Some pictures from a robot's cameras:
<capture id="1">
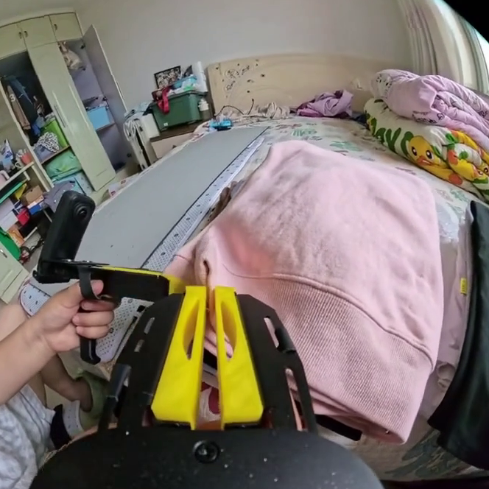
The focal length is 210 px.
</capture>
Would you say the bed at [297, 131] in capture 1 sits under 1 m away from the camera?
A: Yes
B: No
B: No
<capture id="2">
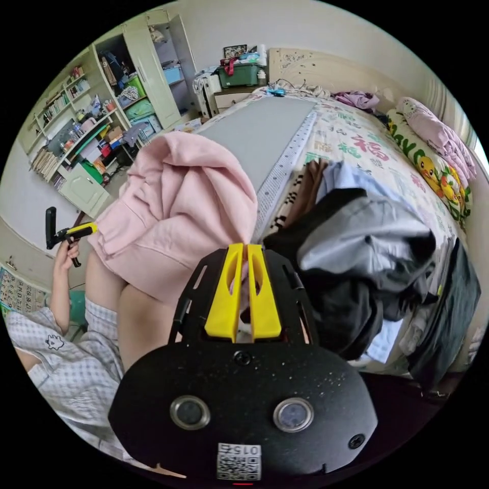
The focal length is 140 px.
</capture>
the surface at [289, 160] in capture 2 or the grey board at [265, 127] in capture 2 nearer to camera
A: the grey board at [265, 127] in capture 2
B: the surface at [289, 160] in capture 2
B: the surface at [289, 160] in capture 2
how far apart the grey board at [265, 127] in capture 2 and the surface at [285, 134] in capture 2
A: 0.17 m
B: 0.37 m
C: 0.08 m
A: 0.17 m
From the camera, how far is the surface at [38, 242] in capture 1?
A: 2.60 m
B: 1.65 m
A: 2.60 m
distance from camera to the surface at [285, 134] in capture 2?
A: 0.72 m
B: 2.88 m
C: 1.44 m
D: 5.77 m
A: 0.72 m
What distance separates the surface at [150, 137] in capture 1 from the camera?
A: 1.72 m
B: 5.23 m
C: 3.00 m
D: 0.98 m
C: 3.00 m
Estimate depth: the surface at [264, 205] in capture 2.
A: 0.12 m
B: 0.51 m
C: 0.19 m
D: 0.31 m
B: 0.51 m
